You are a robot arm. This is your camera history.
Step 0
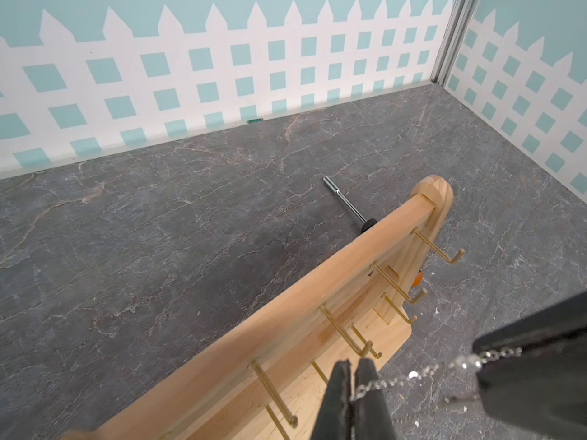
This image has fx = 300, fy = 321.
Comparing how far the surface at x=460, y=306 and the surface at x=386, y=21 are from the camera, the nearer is the surface at x=460, y=306.
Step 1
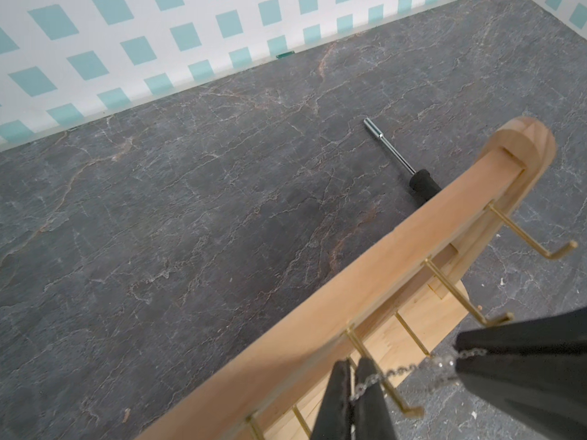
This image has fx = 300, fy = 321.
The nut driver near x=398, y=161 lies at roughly 14 inches from the camera.
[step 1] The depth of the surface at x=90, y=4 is 15 inches.
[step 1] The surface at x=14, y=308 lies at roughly 13 inches from the camera.
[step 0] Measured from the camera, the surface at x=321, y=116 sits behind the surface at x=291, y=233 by 6 inches.
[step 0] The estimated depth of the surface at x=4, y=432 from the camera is 11 inches.
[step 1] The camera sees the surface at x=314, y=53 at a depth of 18 inches.
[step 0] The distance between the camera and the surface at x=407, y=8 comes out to 22 inches.
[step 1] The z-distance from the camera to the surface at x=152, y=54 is 17 inches.
